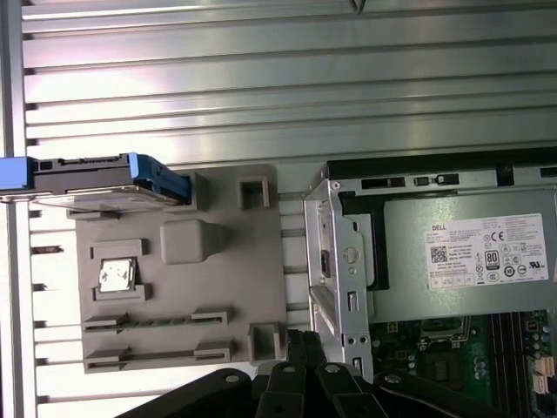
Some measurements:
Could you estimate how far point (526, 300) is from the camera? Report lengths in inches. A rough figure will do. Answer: 9 inches
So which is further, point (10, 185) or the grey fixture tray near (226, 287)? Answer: The grey fixture tray near (226, 287)
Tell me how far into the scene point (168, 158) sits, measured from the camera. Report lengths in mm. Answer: 378 millimeters
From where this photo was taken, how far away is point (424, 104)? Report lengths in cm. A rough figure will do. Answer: 38 centimeters
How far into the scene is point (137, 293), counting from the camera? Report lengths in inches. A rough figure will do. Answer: 14 inches
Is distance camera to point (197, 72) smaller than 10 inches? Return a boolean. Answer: False
